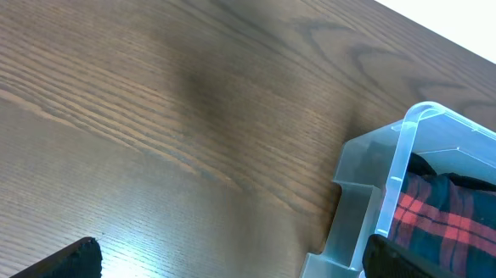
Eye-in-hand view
From where this photo was taken, how far away is the container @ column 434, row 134, in millimeters?
304 millimeters

how much do we shift the wrist sideways to center the fingers on the container
(in millimeters)
right: 233 millimeters

